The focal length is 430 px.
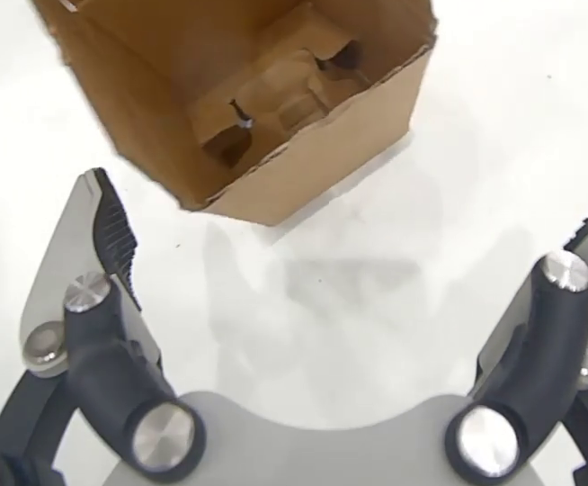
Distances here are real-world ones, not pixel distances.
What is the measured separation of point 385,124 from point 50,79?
18.0 cm

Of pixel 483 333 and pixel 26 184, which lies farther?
pixel 26 184

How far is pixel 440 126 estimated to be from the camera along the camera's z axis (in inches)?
7.38

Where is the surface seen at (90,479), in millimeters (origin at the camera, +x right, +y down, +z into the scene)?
(-89, 101, 218)

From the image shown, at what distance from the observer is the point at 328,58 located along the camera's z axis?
0.187 meters

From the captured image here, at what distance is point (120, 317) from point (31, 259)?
0.166 metres

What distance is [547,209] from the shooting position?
17.9 centimetres

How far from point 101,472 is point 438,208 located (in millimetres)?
187

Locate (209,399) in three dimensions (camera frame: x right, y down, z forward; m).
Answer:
(-0.013, 0.023, 0.072)

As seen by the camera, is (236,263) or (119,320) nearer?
(119,320)

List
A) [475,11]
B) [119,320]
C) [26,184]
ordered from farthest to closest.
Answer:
1. [26,184]
2. [475,11]
3. [119,320]

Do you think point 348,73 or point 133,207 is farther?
point 133,207

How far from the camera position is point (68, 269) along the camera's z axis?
0.319 ft

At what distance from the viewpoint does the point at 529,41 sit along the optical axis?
7.03 inches

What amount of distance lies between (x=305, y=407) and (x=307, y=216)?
80 millimetres

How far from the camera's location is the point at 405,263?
0.192 meters

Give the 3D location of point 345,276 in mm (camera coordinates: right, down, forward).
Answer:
(21, 14, 196)

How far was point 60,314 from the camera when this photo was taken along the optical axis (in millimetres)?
92

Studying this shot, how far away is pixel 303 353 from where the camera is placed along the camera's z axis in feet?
0.657

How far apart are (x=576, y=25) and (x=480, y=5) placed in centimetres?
4.8

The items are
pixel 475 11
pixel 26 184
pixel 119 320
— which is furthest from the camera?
pixel 26 184

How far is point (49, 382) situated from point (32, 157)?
0.176 metres

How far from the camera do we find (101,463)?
0.217m
